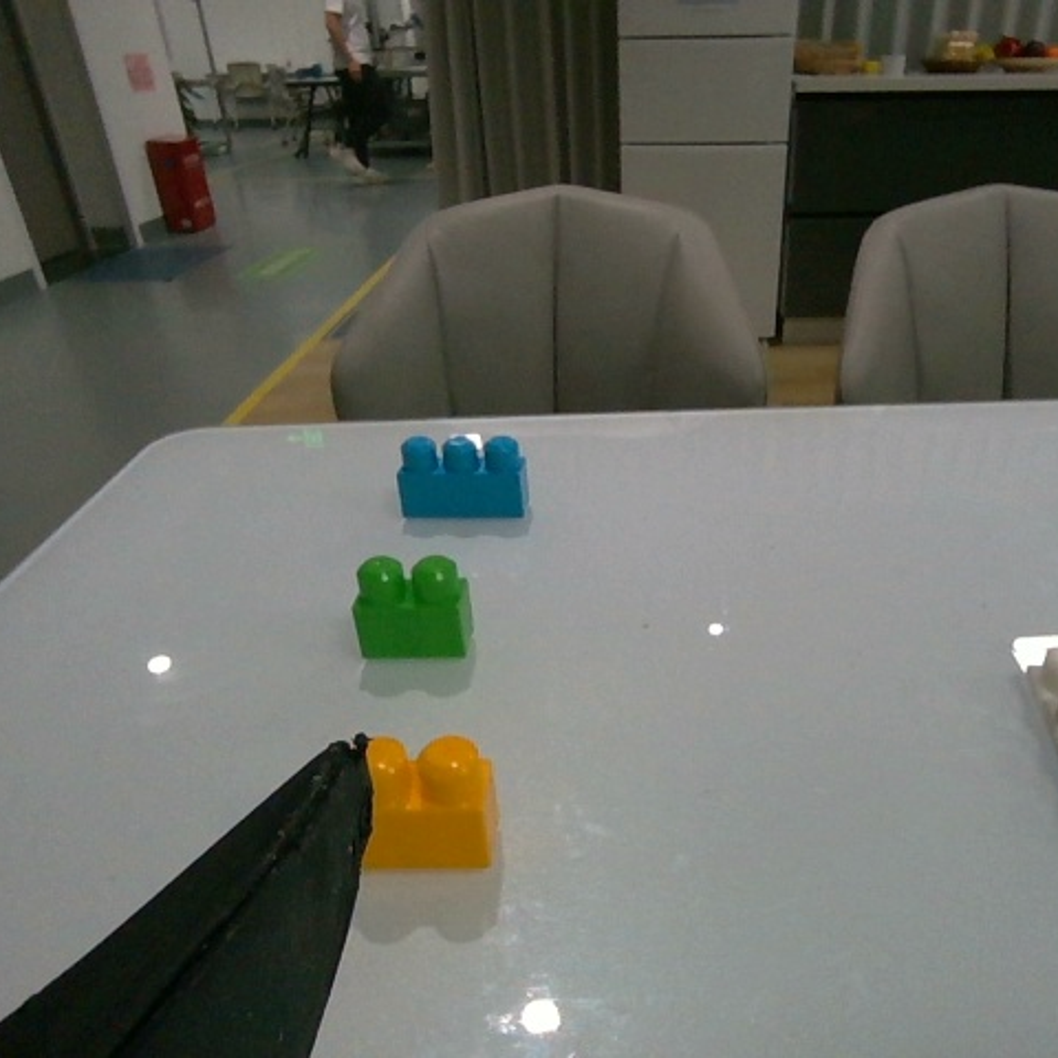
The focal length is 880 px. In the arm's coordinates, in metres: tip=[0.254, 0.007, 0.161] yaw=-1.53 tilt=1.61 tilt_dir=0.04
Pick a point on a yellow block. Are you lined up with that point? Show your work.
Yellow block: pixel (428, 799)
Going straight down, the gripper lands: below the picture
Error right in the picture: about -0.085 m
Error up in the picture: about 0.204 m
Picture right, in the arm's axes = (cos(yaw), sin(yaw)) = (cos(-1.53), sin(-1.53)) = (0.041, -0.999)
Picture up, in the arm's axes = (-sin(yaw), cos(yaw)) = (0.999, 0.041)
Move = error right * picture right + error up * picture up = -0.085 * (0.041, -0.999) + 0.204 * (0.999, 0.041) = (0.200, 0.093) m
New position = tip + move = (0.254, 0.007) + (0.200, 0.093) = (0.454, 0.100) m
Length of the move = sqrt(0.200^2 + 0.093^2) = 0.221 m
Lined up (within 0.02 m)? 0.221 >= 0.02, so no
